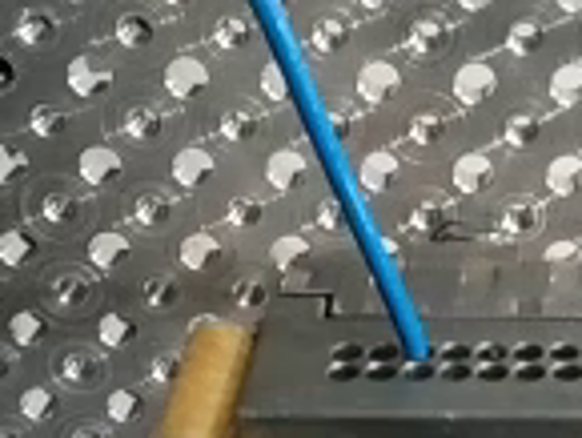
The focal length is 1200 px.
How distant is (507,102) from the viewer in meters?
0.25

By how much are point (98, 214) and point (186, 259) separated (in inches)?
0.83

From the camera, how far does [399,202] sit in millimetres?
258

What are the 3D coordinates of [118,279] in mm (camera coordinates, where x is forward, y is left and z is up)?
(276, 38, -13)

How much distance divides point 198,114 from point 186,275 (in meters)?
0.04

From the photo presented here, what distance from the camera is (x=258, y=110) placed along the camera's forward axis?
255 millimetres

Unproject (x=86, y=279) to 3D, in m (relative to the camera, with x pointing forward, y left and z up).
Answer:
(0.277, 0.045, -0.013)

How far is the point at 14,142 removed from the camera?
265 millimetres

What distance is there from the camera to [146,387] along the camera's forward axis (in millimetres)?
286

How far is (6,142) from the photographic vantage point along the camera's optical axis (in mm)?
266

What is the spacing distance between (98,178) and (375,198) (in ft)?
0.20

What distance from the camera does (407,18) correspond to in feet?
0.79

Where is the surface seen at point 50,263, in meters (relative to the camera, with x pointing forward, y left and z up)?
(0.276, 0.053, -0.010)

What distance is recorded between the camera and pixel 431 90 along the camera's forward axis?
24.7 cm

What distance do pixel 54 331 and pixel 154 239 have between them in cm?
3.4

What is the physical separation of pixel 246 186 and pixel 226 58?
0.03 meters

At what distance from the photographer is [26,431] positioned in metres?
0.30
